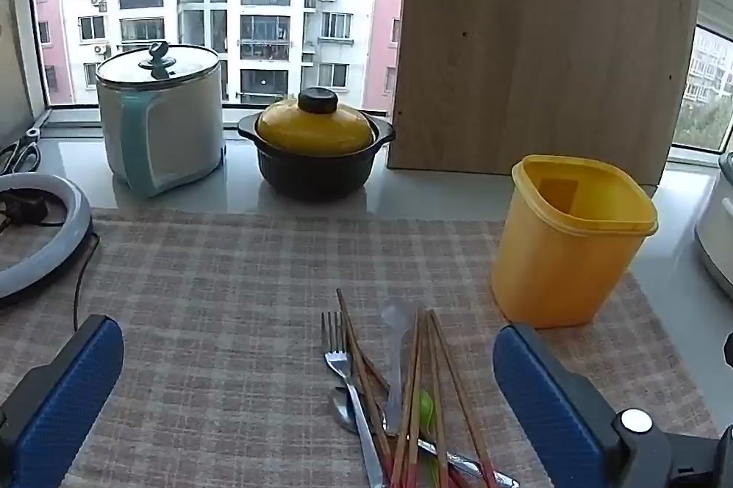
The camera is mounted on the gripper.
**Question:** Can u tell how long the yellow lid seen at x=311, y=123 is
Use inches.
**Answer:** around 5.6 in

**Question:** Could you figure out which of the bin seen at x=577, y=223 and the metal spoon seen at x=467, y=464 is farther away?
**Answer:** the bin

